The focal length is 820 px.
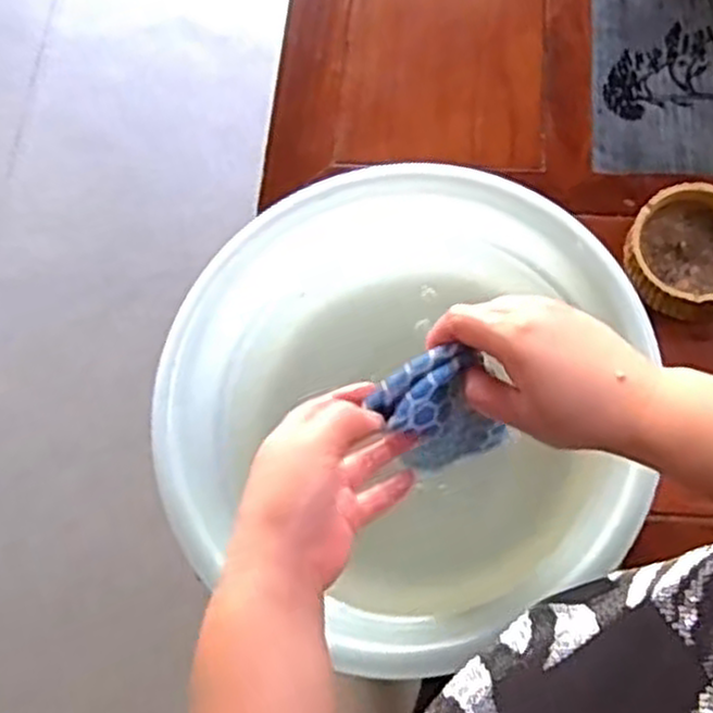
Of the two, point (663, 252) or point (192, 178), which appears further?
point (192, 178)

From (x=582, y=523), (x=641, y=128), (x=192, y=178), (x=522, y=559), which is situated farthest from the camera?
(x=192, y=178)

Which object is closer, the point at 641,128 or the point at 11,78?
the point at 641,128

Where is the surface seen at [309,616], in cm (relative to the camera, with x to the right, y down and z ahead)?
(-2.1, 12.7, 42.7)

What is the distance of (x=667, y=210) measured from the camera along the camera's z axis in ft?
2.473

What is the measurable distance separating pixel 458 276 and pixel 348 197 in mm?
116

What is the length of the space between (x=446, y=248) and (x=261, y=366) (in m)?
0.186

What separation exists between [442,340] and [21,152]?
148.2cm

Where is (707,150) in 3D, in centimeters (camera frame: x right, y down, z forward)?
(35.6, -20.9, 77.7)

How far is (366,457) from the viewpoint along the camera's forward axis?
52.4 cm

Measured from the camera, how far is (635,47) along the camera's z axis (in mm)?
820

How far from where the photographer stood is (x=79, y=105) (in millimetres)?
1737

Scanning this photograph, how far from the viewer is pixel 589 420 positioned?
0.438m

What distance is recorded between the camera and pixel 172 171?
1.665 m

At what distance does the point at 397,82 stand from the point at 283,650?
2.039 feet

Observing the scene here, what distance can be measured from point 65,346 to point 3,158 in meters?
0.444

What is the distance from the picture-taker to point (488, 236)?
0.666 meters

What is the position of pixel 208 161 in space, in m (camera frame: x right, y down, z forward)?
(-0.292, -0.397, 1.650)

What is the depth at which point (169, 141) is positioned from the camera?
1.683 metres

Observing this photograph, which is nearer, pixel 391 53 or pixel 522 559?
pixel 522 559

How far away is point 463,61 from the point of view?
84.0 cm

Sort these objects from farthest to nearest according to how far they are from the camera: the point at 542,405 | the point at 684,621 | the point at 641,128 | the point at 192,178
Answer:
the point at 192,178 > the point at 641,128 > the point at 542,405 > the point at 684,621

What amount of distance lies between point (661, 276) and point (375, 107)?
34.3 centimetres
